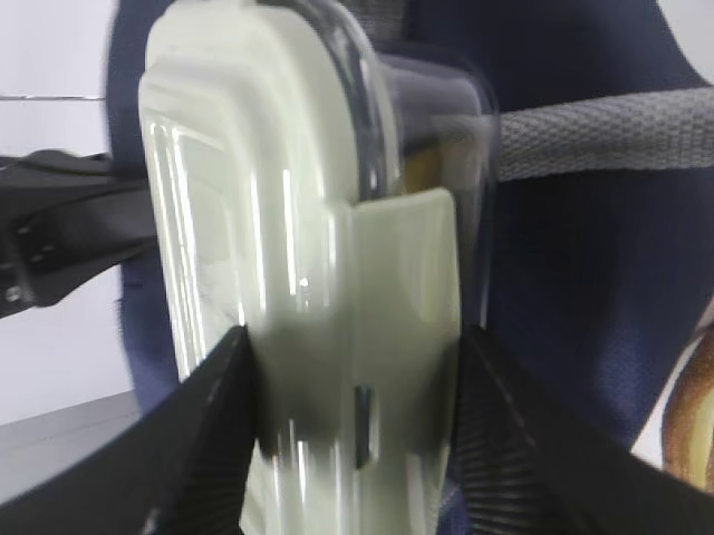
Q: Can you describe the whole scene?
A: A pale green, smooth-sided object fills the middle of the view, with black gripper fingers beside it near the bottom. Behind it are dark navy fabric and a grey woven strap, lying on a white surface. A black object with small round holes is on the left, and part of a brownish curved item shows at the right edge.
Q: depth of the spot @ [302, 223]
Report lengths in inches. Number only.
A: 3.6
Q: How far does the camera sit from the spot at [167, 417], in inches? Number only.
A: 3.2
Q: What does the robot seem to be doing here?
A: Handling a pale green container
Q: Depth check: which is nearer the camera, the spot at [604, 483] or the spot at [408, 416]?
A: spot at [604, 483]
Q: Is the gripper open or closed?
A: It looks partly open, with its two fingers on either side of the pale green object.
